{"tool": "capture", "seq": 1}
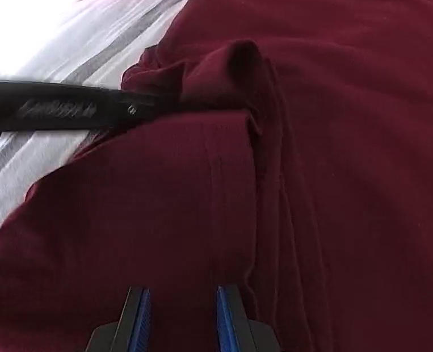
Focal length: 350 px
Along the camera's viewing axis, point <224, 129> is 15.3 cm out.
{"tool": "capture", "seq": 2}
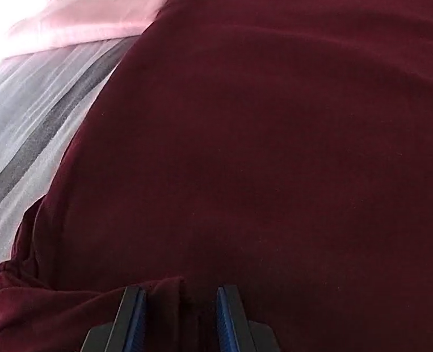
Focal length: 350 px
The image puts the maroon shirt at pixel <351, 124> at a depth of 15.0 cm.
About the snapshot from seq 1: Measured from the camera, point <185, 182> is 14.3 cm away.
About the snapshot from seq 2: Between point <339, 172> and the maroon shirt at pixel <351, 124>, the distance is 2.9 cm.
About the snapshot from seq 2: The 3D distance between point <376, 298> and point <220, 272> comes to 5.5 cm.
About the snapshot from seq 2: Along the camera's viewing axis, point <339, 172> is 13.5 cm out.
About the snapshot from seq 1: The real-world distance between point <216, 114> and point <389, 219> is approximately 8.7 cm.
